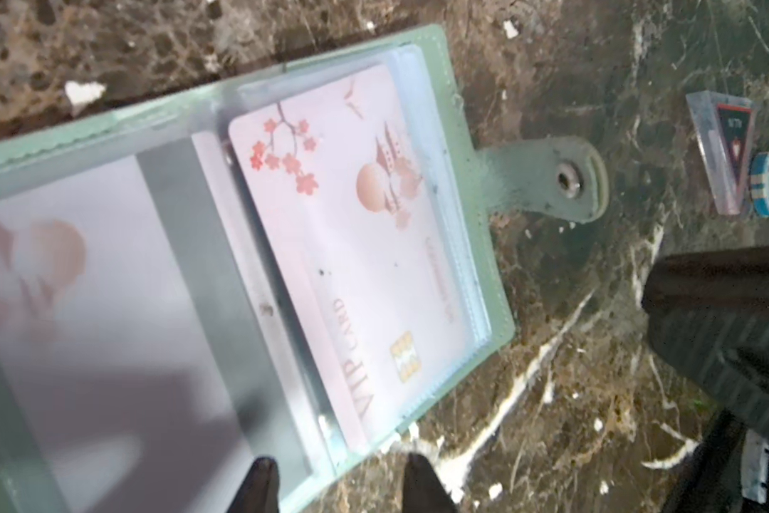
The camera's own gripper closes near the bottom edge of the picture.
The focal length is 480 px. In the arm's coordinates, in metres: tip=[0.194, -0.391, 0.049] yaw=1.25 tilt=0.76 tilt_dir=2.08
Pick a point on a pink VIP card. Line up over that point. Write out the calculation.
Pink VIP card: at (328, 155)
Going straight down, the gripper lands at: (268, 437)
Offset right in the image ≈ 0.015 m
Offset up in the image ≈ 0.066 m
Image right, in the arm's axes = (cos(yaw), sin(yaw)) = (cos(1.25), sin(1.25)) = (0.315, 0.949)
Image up, in the arm's axes = (-sin(yaw), cos(yaw)) = (-0.949, 0.315)
Move = offset right · image right + offset up · image up = 0.015 · (0.315, 0.949) + 0.066 · (-0.949, 0.315) = (-0.058, 0.035) m
Goal = tip + move = (0.194, -0.391) + (-0.058, 0.035) = (0.136, -0.356) m
Distance to move = √((-0.058)² + 0.035²) = 0.068 m
Lined up before the move (within 0.02 m)? 0.068 ≥ 0.02, so no
